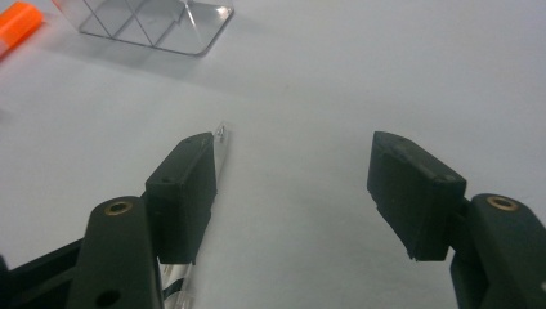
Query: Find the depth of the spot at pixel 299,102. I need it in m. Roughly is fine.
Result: 0.17
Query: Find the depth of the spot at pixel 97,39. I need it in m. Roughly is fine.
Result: 0.23
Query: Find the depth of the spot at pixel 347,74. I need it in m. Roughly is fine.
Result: 0.18
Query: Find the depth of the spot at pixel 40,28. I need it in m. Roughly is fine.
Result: 0.24
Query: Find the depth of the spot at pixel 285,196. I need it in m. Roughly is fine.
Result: 0.14
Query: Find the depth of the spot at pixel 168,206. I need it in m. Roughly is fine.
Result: 0.07
